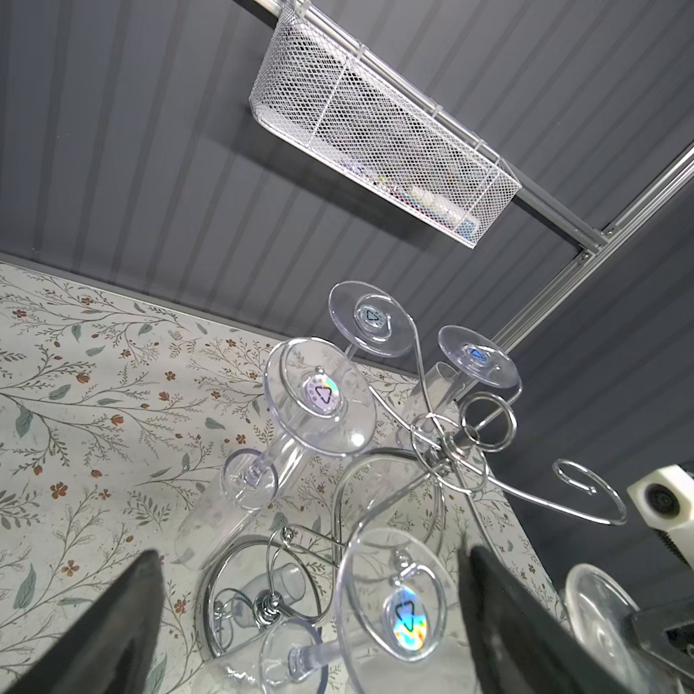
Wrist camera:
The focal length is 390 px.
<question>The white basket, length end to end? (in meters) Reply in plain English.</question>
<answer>I make the white basket about 0.391 m.</answer>
